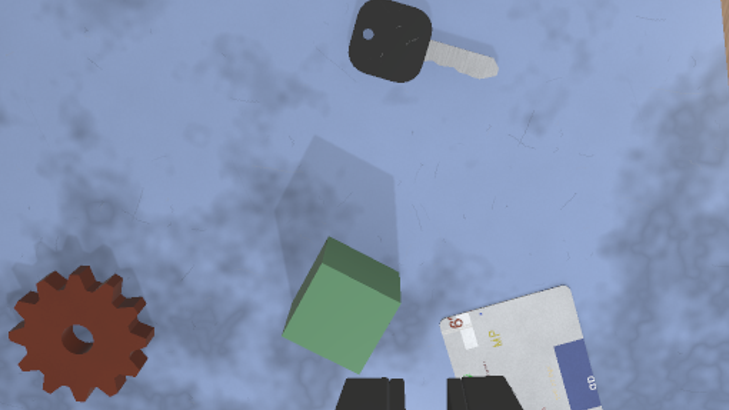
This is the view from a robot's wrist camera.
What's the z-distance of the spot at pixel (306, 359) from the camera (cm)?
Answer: 30.8 cm
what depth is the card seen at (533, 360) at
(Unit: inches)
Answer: 12.0 in
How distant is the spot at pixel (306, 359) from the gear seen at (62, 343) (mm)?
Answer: 96 mm
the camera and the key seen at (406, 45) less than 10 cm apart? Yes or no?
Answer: No
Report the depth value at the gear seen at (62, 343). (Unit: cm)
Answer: 29.7 cm
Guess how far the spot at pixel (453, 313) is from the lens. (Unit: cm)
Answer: 30.1 cm
